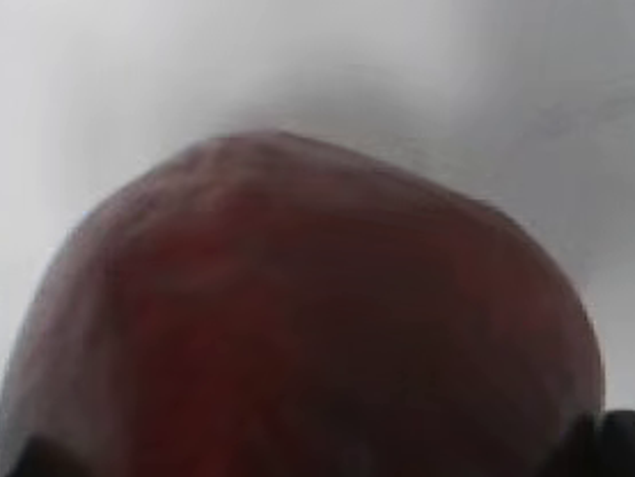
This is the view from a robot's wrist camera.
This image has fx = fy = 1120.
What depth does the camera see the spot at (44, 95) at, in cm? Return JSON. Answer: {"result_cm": 17.2}
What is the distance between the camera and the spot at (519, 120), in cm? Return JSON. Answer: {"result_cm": 17.2}
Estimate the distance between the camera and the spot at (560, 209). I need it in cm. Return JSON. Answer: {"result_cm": 17.9}
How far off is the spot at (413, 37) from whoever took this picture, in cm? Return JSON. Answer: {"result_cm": 16.6}
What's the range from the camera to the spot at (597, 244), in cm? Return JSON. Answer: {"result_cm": 18.2}
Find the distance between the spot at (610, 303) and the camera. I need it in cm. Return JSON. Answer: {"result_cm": 18.6}
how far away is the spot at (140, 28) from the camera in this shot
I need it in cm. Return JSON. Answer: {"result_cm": 16.6}
